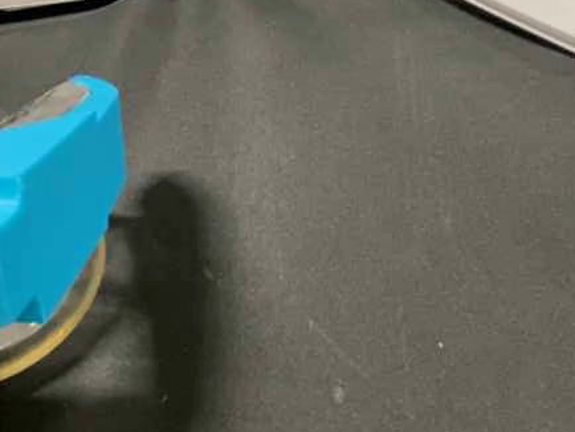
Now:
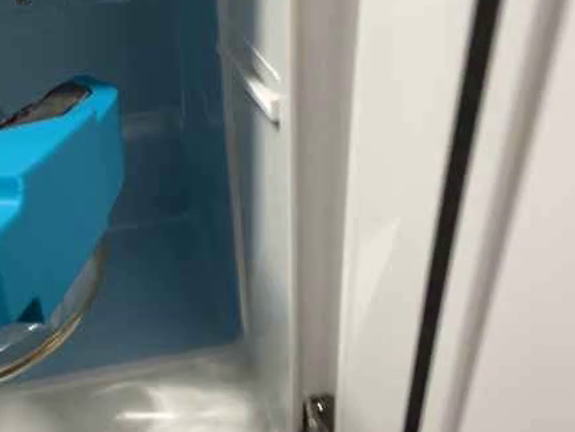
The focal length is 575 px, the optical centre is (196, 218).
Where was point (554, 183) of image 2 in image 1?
out of view
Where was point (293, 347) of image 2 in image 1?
out of view
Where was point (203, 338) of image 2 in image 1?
out of view
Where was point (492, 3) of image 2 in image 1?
out of view
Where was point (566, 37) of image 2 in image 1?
out of view
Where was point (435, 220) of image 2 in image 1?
out of view
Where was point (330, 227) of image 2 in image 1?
out of view
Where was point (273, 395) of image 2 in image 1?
out of view
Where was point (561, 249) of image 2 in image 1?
out of view
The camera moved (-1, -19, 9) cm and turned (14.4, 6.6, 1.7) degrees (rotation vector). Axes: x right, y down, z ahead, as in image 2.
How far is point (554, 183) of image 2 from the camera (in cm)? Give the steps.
In image 1: out of view, so can't triangulate
Depth: about 11.2 cm
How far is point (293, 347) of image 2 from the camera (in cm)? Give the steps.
In image 1: out of view, so can't triangulate
Depth: about 19.9 cm
